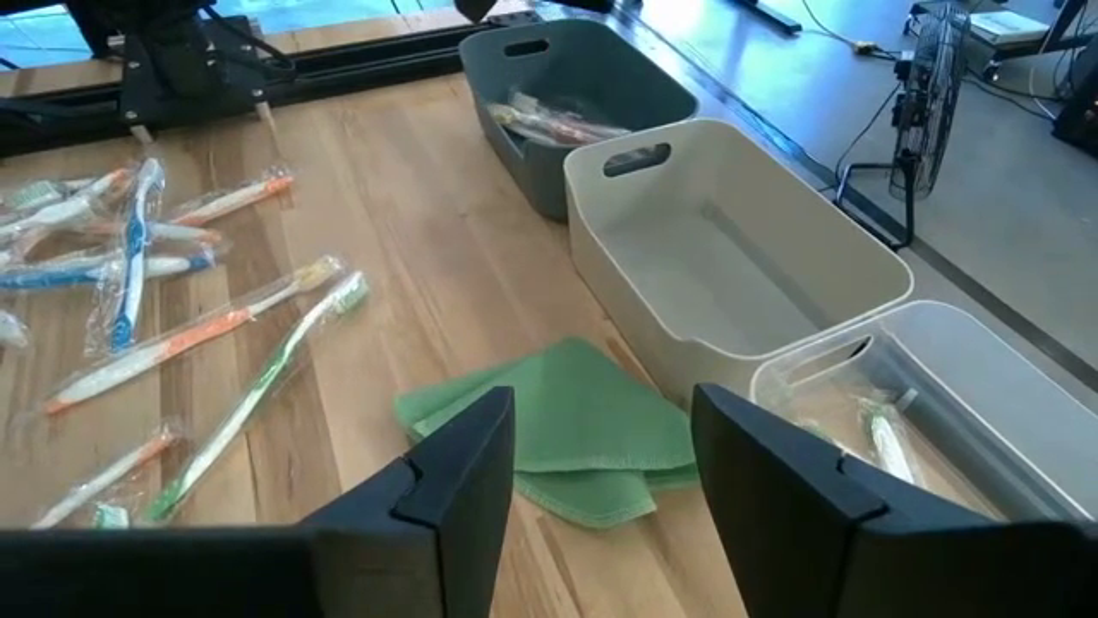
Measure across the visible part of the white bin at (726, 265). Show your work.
Real size: about 15.3 cm
Opposite edges: (605, 306), (805, 184)
Apparent size = sqrt((805 - 605)^2 + (306 - 184)^2) = 234 px
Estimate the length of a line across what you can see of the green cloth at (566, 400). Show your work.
Real size: about 9.7 cm
Opposite edges: (519, 490), (594, 349)
Apparent size = sqrt((594 - 519)^2 + (490 - 349)^2) = 160 px
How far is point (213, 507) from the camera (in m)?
0.286
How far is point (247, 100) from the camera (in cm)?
52.2
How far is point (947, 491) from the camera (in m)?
0.299
